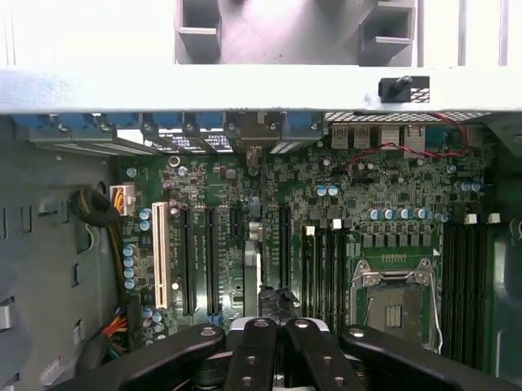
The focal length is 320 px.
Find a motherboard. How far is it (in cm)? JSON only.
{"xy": [338, 226], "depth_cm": 25.6}
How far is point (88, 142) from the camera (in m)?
0.163
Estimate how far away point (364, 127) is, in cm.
24.9
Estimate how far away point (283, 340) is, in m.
0.109
